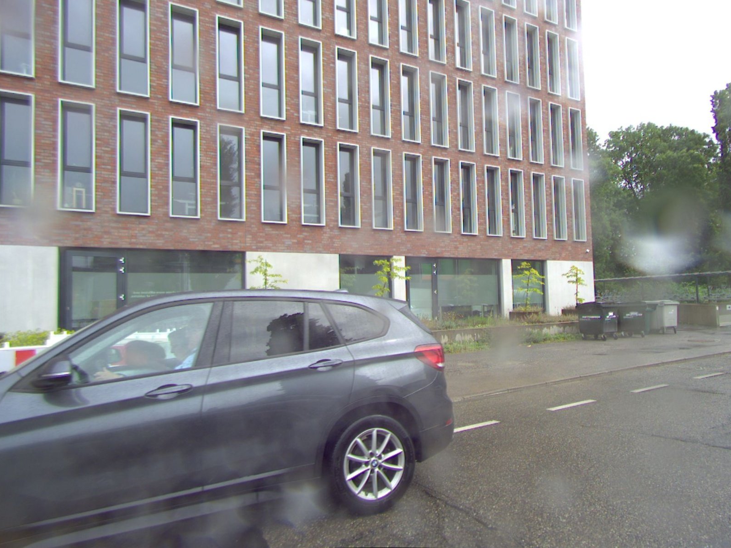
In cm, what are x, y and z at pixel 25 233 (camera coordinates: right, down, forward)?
(-886, -101, 1224)

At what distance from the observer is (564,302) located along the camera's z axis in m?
20.8

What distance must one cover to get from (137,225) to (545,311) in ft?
48.5

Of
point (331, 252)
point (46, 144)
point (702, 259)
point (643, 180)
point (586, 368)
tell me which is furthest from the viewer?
point (643, 180)

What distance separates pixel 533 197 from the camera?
2096 centimetres

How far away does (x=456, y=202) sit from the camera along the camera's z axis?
1830cm

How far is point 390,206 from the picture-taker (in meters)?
16.9

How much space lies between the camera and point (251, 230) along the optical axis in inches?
581

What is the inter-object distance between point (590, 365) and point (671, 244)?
2092 inches

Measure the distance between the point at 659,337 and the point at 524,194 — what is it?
831cm

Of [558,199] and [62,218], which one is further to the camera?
[558,199]

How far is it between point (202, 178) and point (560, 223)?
16005mm

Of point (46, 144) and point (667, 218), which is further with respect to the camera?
point (667, 218)

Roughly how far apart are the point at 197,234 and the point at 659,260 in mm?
51268

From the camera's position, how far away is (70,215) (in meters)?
12.7

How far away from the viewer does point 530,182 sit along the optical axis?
66.2 ft

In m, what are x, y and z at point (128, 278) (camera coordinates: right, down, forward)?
(-6.82, 0.13, 13.39)

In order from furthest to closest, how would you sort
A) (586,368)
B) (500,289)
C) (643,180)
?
(643,180) > (500,289) > (586,368)

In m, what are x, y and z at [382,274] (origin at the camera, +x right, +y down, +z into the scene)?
(0.55, 0.01, 14.47)

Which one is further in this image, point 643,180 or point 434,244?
point 643,180

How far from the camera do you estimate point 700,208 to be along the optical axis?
60941 mm

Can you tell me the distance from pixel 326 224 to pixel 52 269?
26.0ft

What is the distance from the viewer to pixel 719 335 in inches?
593
